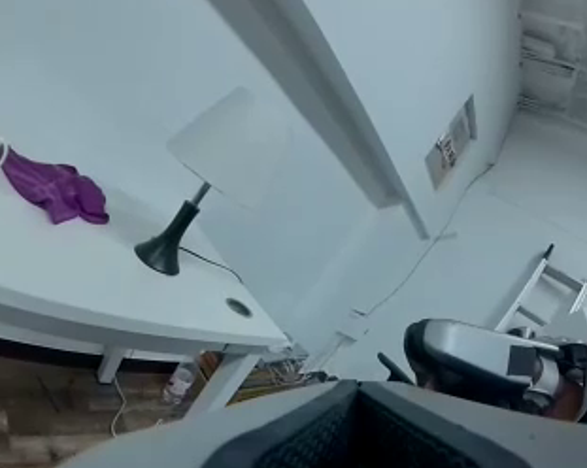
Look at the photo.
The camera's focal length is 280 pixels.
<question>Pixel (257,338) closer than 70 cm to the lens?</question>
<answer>Yes</answer>
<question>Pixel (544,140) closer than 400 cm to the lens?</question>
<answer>Yes</answer>
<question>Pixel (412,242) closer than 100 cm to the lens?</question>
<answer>No</answer>
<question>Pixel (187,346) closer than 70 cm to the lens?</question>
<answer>Yes</answer>
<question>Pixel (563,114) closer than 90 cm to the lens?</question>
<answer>No</answer>
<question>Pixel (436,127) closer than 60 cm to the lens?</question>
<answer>No</answer>
